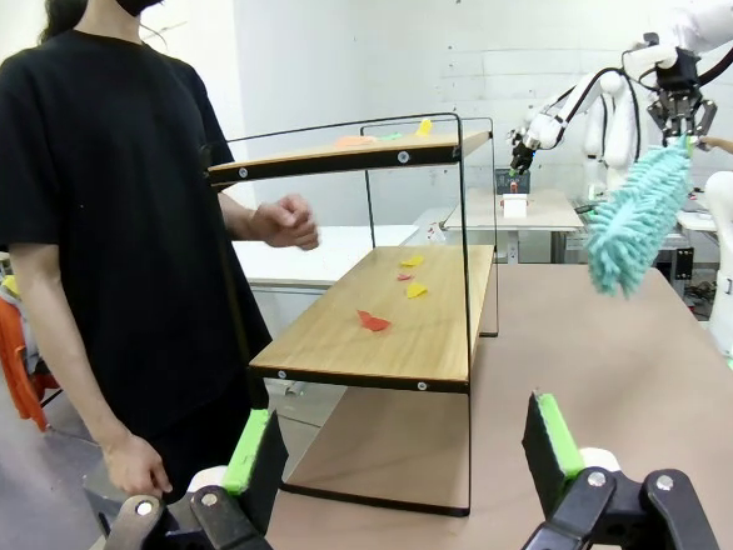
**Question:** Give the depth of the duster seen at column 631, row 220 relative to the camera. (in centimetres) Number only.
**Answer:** 43.6

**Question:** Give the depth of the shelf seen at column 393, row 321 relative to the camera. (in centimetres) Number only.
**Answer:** 46.0

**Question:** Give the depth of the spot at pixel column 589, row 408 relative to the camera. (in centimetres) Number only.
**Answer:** 51.9

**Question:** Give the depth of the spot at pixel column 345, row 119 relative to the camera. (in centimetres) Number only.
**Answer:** 312.9

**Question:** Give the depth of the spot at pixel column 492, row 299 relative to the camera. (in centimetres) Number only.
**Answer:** 89.4

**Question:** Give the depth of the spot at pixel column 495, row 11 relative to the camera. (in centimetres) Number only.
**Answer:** 302.2

